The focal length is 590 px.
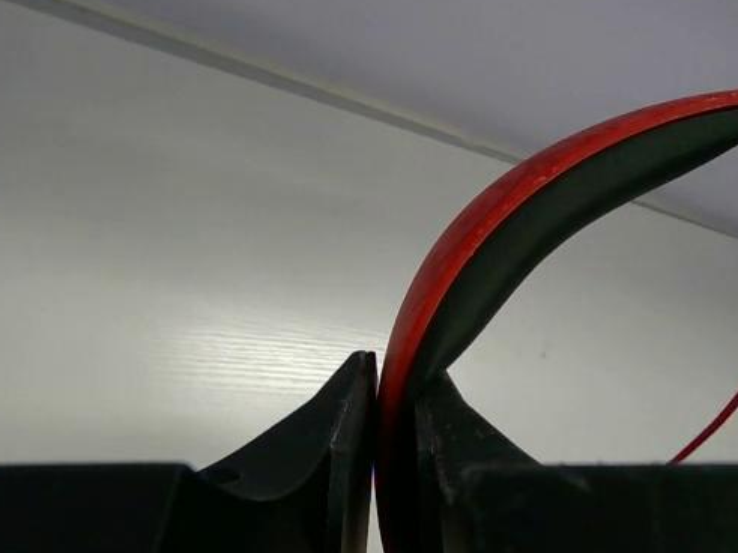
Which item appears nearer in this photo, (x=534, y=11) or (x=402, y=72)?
(x=534, y=11)

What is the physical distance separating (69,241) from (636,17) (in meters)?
0.42

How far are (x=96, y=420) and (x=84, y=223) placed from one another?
13.1 cm

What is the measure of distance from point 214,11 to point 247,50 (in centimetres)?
4.4

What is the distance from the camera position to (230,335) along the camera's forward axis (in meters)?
0.43

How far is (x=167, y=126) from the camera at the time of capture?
451mm

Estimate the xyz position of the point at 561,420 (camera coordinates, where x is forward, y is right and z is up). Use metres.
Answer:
(0.539, 0.182, -0.136)

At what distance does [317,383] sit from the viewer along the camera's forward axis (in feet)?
1.47

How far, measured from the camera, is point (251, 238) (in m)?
0.46

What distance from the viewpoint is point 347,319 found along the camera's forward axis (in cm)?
47.3

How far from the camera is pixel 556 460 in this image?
1.722ft

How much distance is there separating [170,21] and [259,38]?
0.212 feet

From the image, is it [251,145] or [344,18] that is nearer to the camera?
[344,18]

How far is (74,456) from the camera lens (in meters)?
0.37

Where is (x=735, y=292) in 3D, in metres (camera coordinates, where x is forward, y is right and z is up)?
(0.710, 0.468, -0.020)

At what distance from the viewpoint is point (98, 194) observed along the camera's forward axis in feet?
1.37

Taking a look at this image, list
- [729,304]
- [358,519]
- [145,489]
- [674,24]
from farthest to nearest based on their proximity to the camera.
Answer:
1. [729,304]
2. [674,24]
3. [358,519]
4. [145,489]

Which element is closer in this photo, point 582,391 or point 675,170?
point 675,170

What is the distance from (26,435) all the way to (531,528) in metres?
0.40

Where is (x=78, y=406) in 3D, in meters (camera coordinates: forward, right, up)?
(0.379, -0.181, -0.082)

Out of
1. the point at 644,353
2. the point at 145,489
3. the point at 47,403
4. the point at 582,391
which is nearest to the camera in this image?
the point at 145,489

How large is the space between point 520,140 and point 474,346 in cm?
21.7

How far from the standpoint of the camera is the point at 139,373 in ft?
1.31
